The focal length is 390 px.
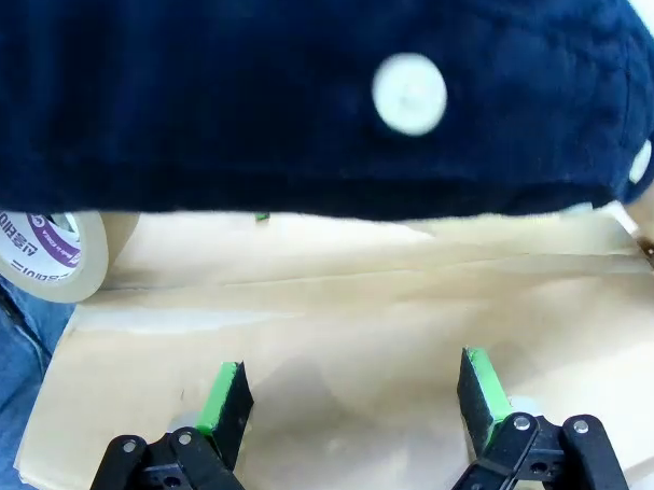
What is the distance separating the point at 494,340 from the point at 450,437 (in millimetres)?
48

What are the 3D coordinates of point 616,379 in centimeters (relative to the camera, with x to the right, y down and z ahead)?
(12.4, 5.7, 12.7)

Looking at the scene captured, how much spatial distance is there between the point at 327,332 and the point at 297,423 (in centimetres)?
4.5

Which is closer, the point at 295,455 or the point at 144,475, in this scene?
the point at 144,475

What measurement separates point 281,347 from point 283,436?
0.042 metres

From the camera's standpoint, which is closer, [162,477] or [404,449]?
[162,477]

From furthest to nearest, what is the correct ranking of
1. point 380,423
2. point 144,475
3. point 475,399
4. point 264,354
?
point 264,354 → point 380,423 → point 475,399 → point 144,475

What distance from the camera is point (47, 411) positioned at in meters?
0.156

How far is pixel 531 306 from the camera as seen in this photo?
166mm

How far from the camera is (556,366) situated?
14.0cm

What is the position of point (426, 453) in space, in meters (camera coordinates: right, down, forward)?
(0.036, 0.076, 0.125)

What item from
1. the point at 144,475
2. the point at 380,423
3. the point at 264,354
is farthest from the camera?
the point at 264,354

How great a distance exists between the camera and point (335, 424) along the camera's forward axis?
13.9 cm

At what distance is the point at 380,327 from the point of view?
0.169 metres

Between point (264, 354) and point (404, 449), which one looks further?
point (264, 354)

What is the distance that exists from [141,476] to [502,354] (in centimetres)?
14.1

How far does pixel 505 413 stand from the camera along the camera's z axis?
9.8 cm

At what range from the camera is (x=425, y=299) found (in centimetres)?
17.8

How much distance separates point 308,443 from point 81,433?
0.352 ft

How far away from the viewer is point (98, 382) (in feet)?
0.533

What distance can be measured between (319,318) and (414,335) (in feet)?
0.145

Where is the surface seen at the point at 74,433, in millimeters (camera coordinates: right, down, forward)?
(-117, 88, 140)

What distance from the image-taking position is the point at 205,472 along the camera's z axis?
79 millimetres
